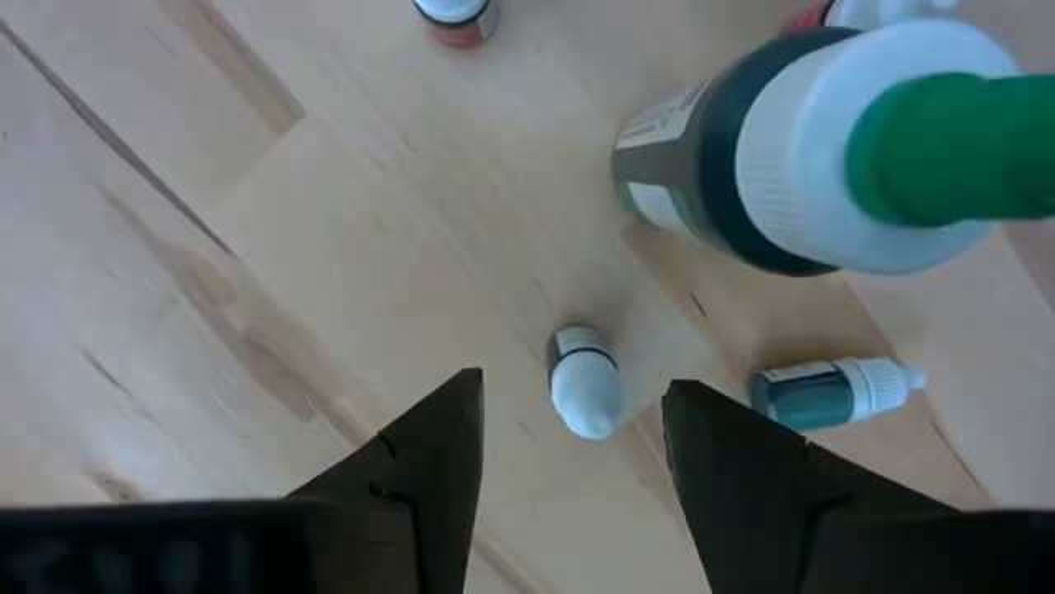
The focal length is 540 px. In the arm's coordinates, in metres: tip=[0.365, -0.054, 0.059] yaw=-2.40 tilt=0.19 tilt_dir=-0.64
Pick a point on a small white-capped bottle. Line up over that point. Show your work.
Small white-capped bottle: at (581, 380)
Going straight down, the gripper lands at: (577, 369)
Offset right in the image ≈ 0.001 m
Offset up in the image ≈ -0.002 m
Image right, in the arm's axes = (cos(yaw), sin(yaw)) = (cos(-2.40), sin(-2.40)) = (-0.737, -0.675)
Image up, in the arm's axes = (-sin(yaw), cos(yaw)) = (0.675, -0.737)
Move = offset right × image right + offset up × image up = 0.001 × (-0.737, -0.675) + (-0.002) × (0.675, -0.737) = (-0.002, 0.001) m
New position = tip + move = (0.365, -0.054) + (-0.002, 0.001) = (0.363, -0.053) m
Distance to move = √((-0.002)² + 0.001²) = 0.002 m
Lined up already (within 0.02 m)? 0.002 < 0.02, so yes
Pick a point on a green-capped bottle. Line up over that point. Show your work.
Green-capped bottle: at (825, 149)
Going straight down, the gripper lands at: (577, 369)
Offset right in the image ≈ 0.024 m
Offset up in the image ≈ 0.044 m
Image right, in the arm's axes = (cos(yaw), sin(yaw)) = (cos(-2.40), sin(-2.40)) = (-0.737, -0.675)
Image up, in the arm's axes = (-sin(yaw), cos(yaw)) = (0.675, -0.737)
Move = offset right × image right + offset up × image up = 0.024 × (-0.737, -0.675) + 0.044 × (0.675, -0.737) = (0.012, -0.049) m
New position = tip + move = (0.365, -0.054) + (0.012, -0.049) = (0.377, -0.103) m
Distance to move = √(0.012² + (-0.049)²) = 0.050 m
Lined up already (within 0.02 m)? 0.050 ≥ 0.02, so no
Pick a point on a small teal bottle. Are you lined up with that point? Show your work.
Small teal bottle: at (833, 391)
Going straight down, the gripper lands at: (577, 369)
Offset right in the image ≈ 0.072 m
Offset up in the image ≈ -0.012 m
Image right, in the arm's axes = (cos(yaw), sin(yaw)) = (cos(-2.40), sin(-2.40)) = (-0.737, -0.675)
Image up, in the arm's axes = (-sin(yaw), cos(yaw)) = (0.675, -0.737)
Move = offset right × image right + offset up × image up = 0.072 × (-0.737, -0.675) + (-0.012) × (0.675, -0.737) = (-0.061, -0.040) m
New position = tip + move = (0.365, -0.054) + (-0.061, -0.040) = (0.304, -0.094) m
Distance to move = √((-0.061)² + (-0.040)²) = 0.073 m
Lined up (within 0.02 m)? 0.073 ≥ 0.02, so no
